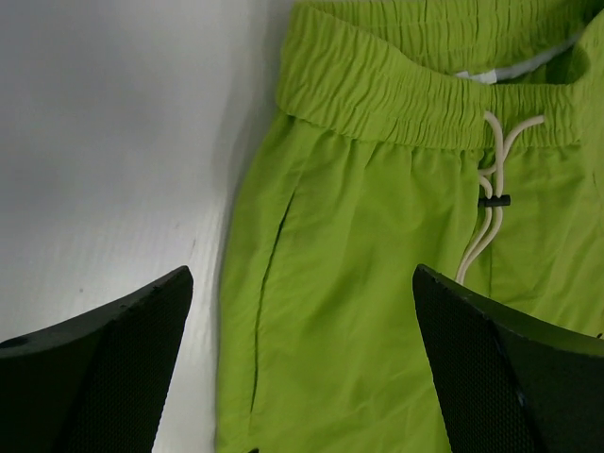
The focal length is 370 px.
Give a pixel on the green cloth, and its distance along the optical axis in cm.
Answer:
(377, 311), 25.4 cm

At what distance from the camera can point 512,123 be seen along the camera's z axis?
262 mm

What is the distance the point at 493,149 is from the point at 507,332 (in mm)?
220

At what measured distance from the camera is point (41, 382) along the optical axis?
65 millimetres

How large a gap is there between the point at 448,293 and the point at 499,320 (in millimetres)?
24

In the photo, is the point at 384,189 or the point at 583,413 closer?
the point at 583,413

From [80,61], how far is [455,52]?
0.699 ft

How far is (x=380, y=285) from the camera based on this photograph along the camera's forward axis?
250 millimetres

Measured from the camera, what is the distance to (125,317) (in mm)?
96

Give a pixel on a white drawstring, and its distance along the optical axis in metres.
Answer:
[499,175], 0.269 metres

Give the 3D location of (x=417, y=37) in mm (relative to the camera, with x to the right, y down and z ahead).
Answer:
(68, -118, 225)

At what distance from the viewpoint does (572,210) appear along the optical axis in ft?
0.935

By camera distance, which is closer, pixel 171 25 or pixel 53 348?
pixel 53 348

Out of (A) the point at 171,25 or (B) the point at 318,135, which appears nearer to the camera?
(A) the point at 171,25

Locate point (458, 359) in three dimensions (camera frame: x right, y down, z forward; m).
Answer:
(0.044, 0.038, 0.107)

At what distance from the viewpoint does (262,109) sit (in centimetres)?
19.9

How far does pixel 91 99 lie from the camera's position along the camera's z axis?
0.158 meters

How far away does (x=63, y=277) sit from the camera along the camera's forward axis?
0.553ft

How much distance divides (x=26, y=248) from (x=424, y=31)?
0.243 m
